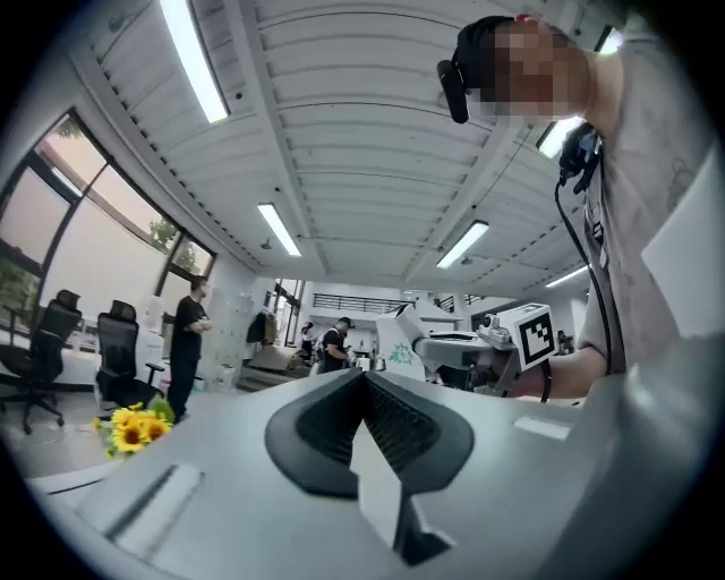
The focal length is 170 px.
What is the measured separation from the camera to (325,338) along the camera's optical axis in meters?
2.60

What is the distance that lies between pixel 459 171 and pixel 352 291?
450.2 centimetres

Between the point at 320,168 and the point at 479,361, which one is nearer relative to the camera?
the point at 479,361

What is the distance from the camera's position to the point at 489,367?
0.17 m

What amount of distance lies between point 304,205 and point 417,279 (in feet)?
10.55

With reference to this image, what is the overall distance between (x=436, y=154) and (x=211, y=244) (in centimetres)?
395.0

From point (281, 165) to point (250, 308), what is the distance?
10.316ft

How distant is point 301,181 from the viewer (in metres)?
1.80

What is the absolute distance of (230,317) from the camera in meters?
2.76

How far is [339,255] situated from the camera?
3.50m

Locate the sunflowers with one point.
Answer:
(131,427)

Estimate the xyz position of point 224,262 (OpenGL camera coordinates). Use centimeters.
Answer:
(-289.0, 49.1, -309.3)

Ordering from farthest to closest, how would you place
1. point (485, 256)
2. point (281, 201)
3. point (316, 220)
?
point (485, 256), point (316, 220), point (281, 201)

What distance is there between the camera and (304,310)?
16.911ft

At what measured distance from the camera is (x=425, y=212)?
2.15 metres

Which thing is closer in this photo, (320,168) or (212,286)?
(320,168)

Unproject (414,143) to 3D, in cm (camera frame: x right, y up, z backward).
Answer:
(50.2, 132.4, -128.6)

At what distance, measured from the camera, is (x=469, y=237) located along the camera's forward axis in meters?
1.92
